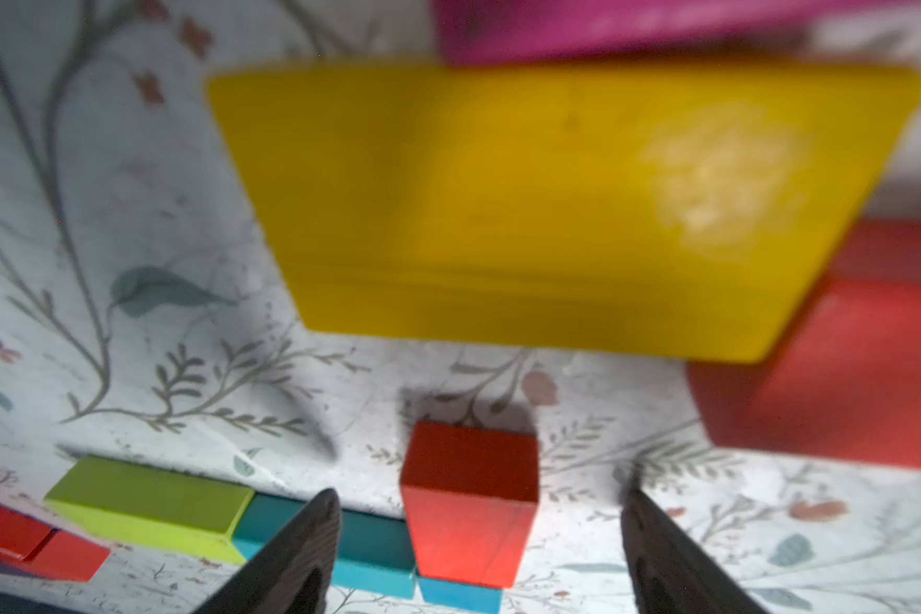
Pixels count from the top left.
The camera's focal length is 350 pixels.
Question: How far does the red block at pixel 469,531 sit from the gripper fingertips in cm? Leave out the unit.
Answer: 1.2

